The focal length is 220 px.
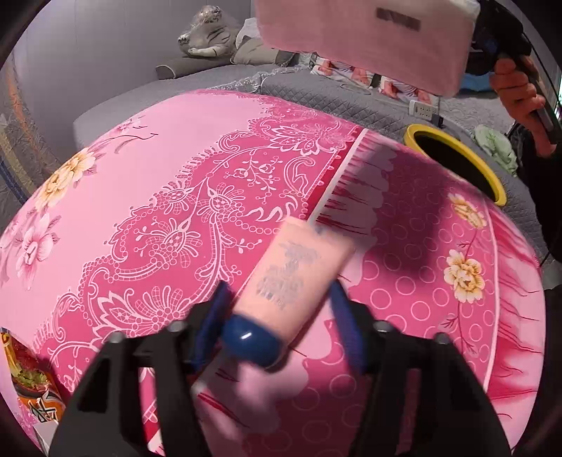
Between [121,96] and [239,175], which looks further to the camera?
[121,96]

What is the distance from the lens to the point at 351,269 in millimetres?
130

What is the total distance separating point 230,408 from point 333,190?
0.170 m

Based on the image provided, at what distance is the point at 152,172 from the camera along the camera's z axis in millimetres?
187

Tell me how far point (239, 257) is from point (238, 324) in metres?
0.053

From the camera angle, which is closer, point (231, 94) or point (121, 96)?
point (231, 94)

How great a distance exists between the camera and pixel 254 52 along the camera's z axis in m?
1.269

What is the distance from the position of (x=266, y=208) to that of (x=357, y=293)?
8.8 cm

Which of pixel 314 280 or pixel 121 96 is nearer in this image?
pixel 314 280

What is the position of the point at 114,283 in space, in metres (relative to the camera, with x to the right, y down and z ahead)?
(-0.118, 0.039, 0.115)

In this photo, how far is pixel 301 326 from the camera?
103 millimetres

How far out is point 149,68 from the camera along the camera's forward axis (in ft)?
3.687

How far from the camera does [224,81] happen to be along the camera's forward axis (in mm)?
920

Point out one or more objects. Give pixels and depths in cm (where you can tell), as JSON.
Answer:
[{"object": "yellow-rimmed bin", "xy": [422, 135], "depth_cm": 39.5}, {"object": "snack wrapper", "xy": [25, 369]}, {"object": "blue cap", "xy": [251, 339], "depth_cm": 8.4}, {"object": "plush tiger", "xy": [207, 39]}, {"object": "power strip", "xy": [423, 111], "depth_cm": 71.3}, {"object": "pink tube", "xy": [292, 267], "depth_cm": 11.5}]

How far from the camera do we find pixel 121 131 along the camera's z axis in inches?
10.11

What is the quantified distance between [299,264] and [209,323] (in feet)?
0.188

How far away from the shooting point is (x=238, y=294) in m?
0.121

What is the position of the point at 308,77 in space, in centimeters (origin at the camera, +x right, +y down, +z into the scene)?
(15.6, -86.8, 101.3)
